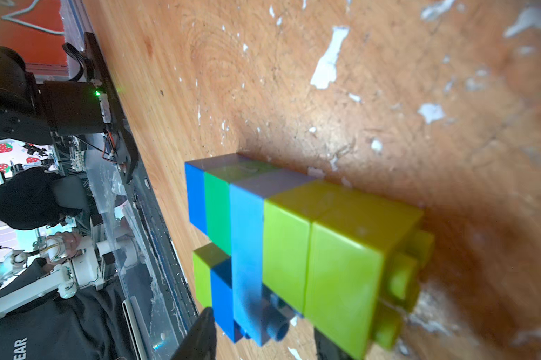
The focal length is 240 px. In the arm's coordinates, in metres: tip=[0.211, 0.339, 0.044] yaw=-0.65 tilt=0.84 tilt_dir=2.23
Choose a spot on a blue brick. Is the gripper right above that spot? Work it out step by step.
Blue brick: pixel (258, 318)
Where the gripper would land: (265, 319)
Error right in the image ≈ 0.000 m
Error up in the image ≈ 0.004 m
Image right, in the arm's axes = (cos(yaw), sin(yaw)) = (cos(-0.65), sin(-0.65)) = (0.796, -0.605)
Image up, in the arm's axes = (-sin(yaw), cos(yaw)) = (0.605, 0.796)
Move = error right * image right + error up * image up = 0.000 * (0.796, -0.605) + 0.004 * (0.605, 0.796) = (0.002, 0.003) m
Goal = tip + move = (0.211, 0.339) + (0.002, 0.003) = (0.213, 0.342) m
Length of the move = sqrt(0.002^2 + 0.003^2) = 0.004 m
Lined up (within 0.02 m)? 0.004 < 0.02, so yes
